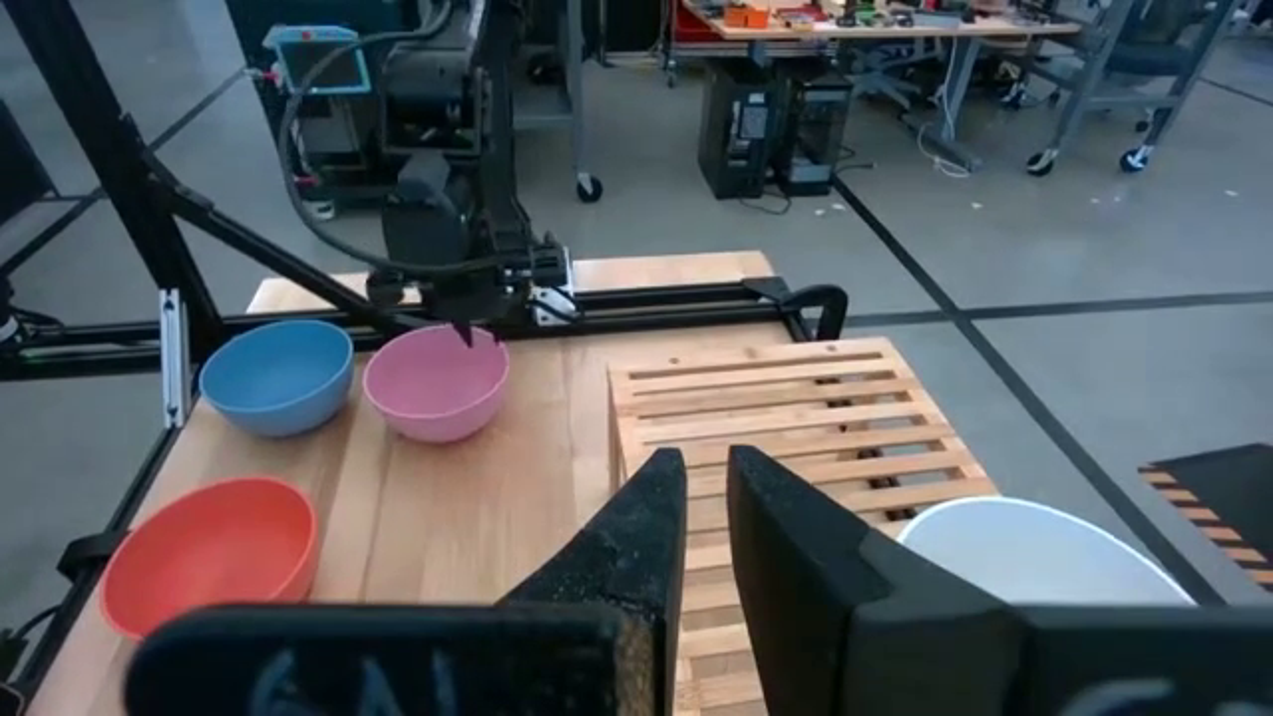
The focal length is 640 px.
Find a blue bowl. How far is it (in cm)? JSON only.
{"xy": [275, 378], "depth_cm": 73.2}
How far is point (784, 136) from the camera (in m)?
3.124
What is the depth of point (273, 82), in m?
2.620
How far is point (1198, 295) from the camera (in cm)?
258.0
